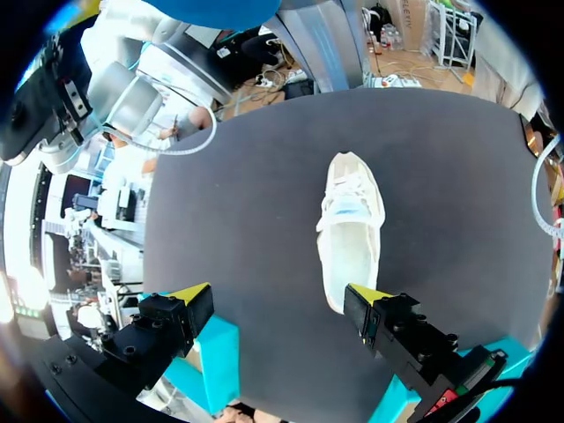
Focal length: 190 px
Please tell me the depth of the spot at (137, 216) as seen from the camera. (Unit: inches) 101.8 inches
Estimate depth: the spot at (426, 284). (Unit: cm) 25.9 centimeters
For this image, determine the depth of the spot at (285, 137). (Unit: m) 0.455 meters
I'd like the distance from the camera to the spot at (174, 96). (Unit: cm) 148.5 centimeters
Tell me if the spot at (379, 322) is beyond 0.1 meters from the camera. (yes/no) no
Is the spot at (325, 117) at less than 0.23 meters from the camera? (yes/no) no
